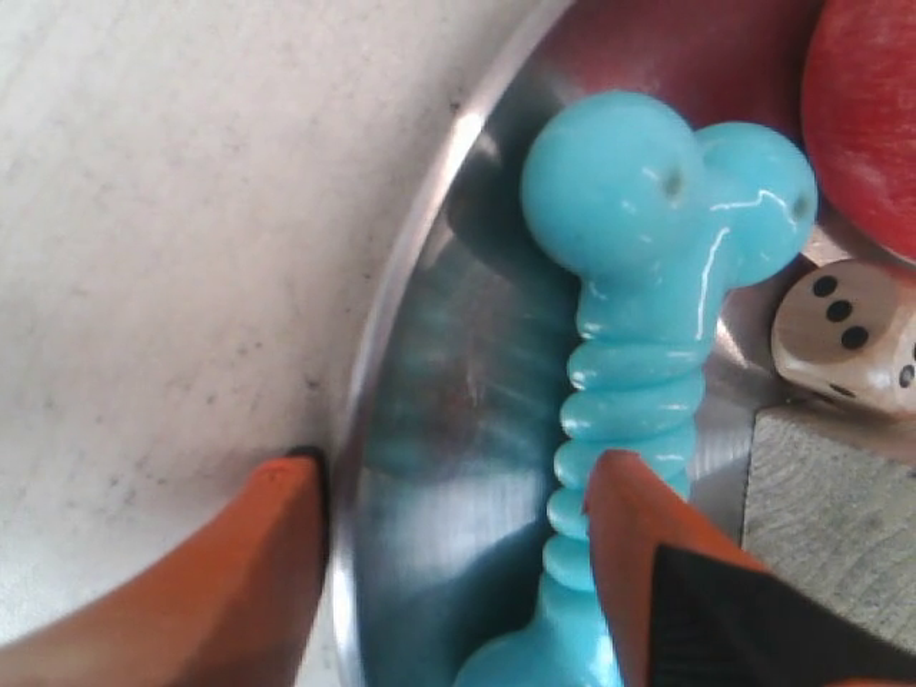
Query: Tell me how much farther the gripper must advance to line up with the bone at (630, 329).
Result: Along the tool axis, the bone at (630, 329) sits beyond the tool tip by 0.7 centimetres.
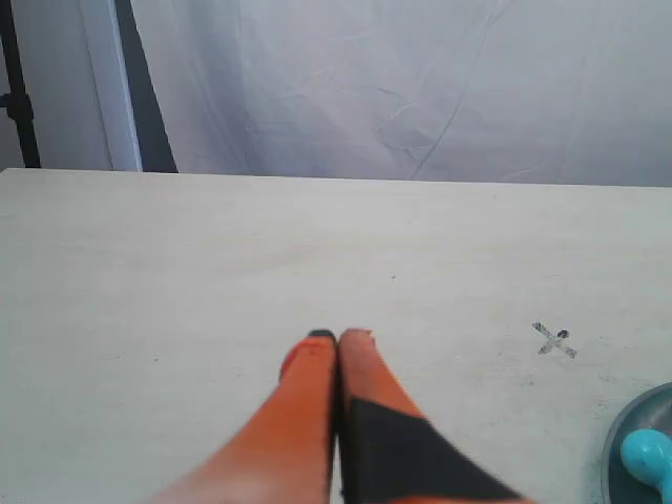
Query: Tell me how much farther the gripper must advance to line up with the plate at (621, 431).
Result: Along the tool axis, the plate at (621, 431) sits beyond the tool tip by 16.0 centimetres.
